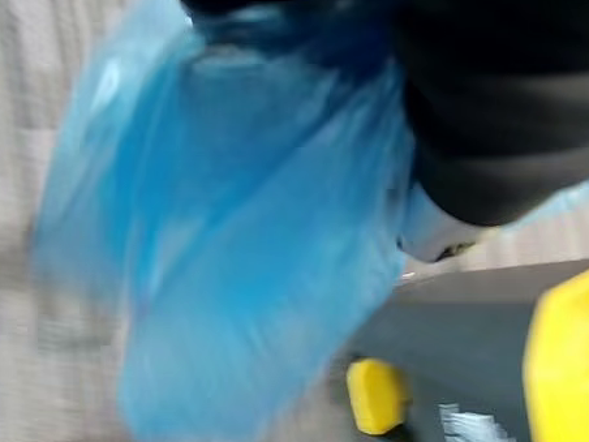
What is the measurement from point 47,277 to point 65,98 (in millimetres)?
251

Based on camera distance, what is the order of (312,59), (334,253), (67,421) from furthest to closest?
(67,421) > (334,253) > (312,59)

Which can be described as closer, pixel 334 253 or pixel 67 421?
pixel 334 253

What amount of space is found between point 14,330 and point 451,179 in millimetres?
639

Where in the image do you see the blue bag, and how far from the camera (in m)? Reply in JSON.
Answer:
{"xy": [240, 250], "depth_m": 0.109}

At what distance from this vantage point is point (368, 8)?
0.227 feet

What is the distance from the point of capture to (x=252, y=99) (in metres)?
0.092

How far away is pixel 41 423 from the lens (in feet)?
1.815

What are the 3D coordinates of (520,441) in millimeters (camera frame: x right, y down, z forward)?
(202, 197, 332)

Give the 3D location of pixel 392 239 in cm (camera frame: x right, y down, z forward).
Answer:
(2.5, 0.5, 9.9)

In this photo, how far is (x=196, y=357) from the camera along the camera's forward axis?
140 mm

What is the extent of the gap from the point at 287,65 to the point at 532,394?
0.346 m

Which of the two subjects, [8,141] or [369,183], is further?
[8,141]

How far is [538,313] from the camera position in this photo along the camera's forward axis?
31.8 centimetres

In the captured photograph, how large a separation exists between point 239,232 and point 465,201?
5.9 cm

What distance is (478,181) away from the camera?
6.3 cm

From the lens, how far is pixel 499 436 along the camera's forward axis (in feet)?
1.171

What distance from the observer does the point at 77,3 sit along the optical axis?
63.0 cm
